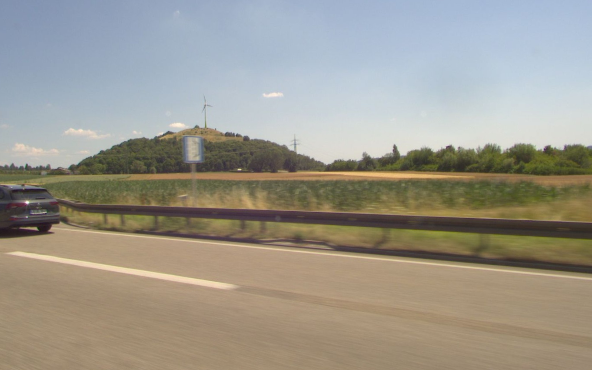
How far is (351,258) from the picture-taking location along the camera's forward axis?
29.0ft

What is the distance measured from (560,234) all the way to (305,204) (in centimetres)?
1366

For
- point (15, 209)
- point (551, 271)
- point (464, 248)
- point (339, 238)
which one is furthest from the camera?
point (15, 209)

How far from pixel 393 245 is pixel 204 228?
545 cm

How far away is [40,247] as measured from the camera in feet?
31.8

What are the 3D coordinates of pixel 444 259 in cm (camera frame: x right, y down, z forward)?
(291, 141, 871)

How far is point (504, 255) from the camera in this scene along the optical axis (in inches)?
335

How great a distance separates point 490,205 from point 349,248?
38.4 feet

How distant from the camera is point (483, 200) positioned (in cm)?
1965

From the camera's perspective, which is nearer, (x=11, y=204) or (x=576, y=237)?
(x=576, y=237)

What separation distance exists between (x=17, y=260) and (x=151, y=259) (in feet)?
8.65

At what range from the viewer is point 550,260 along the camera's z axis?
26.7 feet

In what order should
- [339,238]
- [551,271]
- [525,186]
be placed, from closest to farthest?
[551,271] < [339,238] < [525,186]

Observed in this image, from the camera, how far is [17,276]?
21.9 ft

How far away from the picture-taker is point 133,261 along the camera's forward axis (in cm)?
819

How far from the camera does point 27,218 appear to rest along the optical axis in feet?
36.2

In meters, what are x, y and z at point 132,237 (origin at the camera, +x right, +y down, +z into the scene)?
(-4.61, 1.42, 11.73)

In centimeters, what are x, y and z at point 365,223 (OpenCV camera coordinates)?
(153, 82, 972)

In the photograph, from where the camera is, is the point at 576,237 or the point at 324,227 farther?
the point at 324,227

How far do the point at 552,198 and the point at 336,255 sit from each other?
1584 centimetres

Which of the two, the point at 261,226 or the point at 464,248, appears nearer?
the point at 464,248

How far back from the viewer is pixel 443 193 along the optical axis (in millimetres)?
19056

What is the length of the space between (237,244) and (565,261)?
6.77 meters
